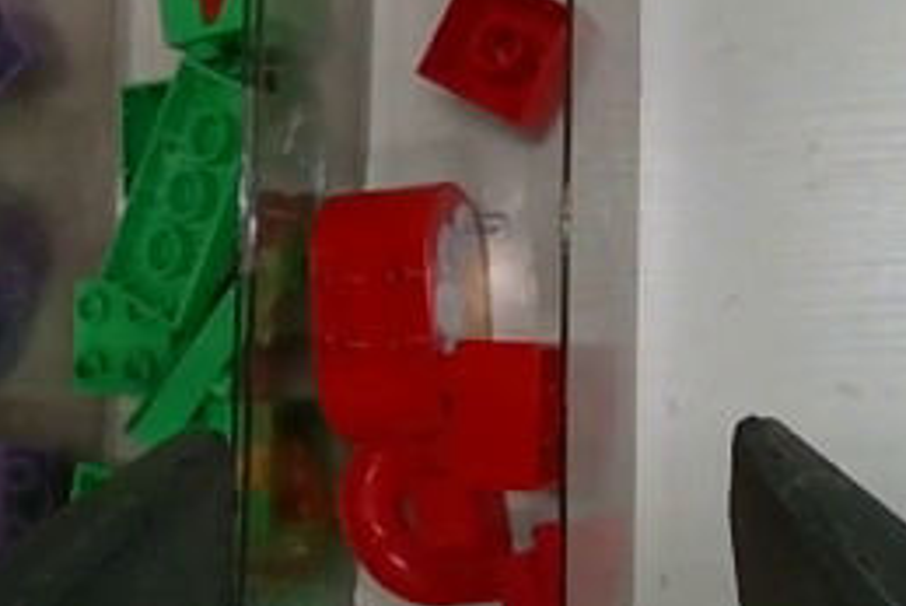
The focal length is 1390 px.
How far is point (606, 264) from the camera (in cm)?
32.4
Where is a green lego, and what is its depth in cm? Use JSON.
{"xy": [120, 345], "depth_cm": 37.3}
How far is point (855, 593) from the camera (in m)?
0.095
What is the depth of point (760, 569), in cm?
13.1
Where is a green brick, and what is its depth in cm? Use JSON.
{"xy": [208, 362], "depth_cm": 34.4}
